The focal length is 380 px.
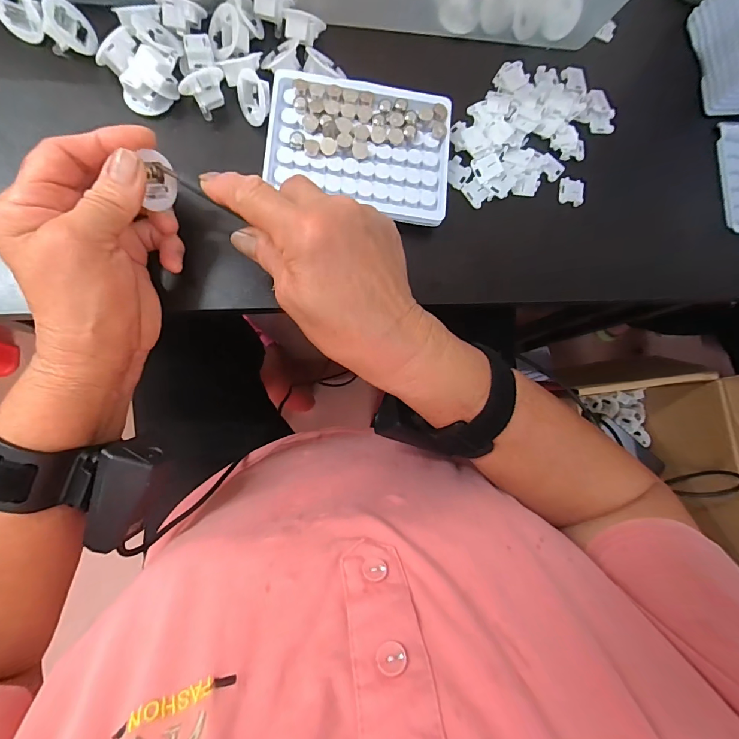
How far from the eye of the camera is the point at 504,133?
0.302 metres

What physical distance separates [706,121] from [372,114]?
29.7 centimetres

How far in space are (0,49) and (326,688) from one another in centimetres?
44.4

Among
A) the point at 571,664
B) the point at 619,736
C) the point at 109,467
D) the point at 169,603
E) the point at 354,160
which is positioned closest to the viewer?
the point at 619,736

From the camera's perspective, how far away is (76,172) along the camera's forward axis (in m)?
0.206

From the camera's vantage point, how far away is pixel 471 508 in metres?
0.237

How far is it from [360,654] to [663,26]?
0.565 meters

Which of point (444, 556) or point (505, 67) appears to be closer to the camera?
point (444, 556)

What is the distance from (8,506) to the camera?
0.202 metres

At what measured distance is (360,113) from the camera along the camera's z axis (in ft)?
0.911

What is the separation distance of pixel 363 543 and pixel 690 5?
0.522 m

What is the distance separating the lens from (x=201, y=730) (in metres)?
0.142

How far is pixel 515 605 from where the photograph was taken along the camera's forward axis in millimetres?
183

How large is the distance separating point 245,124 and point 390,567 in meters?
0.316

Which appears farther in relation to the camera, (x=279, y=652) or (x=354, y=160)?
(x=354, y=160)

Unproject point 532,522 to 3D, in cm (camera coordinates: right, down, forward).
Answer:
(9.9, 9.3, 23.3)

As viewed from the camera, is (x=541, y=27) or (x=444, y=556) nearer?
(x=444, y=556)

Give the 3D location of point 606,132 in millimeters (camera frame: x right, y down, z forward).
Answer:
(200, -200, 323)

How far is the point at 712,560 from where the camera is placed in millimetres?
224

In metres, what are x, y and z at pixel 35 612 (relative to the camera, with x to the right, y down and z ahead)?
(-0.198, 0.144, 0.227)

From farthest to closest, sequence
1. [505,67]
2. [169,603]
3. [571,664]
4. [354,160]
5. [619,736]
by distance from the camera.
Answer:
[505,67], [354,160], [169,603], [571,664], [619,736]

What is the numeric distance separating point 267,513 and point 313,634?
0.281 feet

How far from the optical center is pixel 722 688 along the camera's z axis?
0.159 meters
